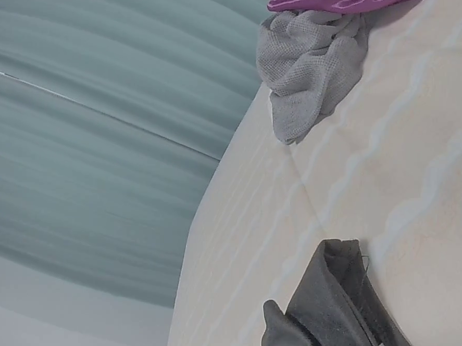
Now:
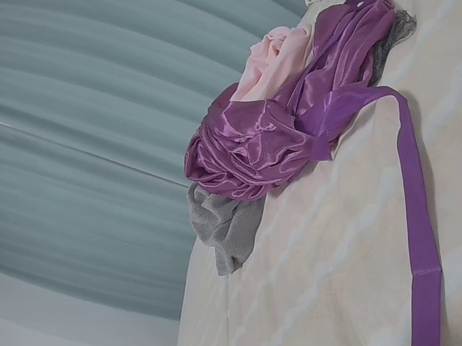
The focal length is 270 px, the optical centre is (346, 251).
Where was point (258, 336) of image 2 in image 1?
[440, 110]
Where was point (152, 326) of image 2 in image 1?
[142, 314]
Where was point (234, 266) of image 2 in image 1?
[317, 115]
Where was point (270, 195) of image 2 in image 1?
[379, 30]
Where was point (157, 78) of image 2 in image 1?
[174, 29]
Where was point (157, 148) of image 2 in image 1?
[165, 107]
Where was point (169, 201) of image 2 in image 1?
[171, 169]
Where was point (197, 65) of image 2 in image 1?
[219, 19]
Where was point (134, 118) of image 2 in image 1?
[143, 72]
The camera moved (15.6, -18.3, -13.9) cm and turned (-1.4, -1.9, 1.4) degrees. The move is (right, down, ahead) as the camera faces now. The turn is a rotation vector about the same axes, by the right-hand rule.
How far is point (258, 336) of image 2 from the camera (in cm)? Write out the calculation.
In image 1: (440, 110)
Lens distortion: too large to triangulate
Estimated depth: about 28.1 cm
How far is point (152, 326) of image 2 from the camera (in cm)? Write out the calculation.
In image 1: (142, 314)
Lens distortion: too large to triangulate
Estimated depth: about 228.8 cm
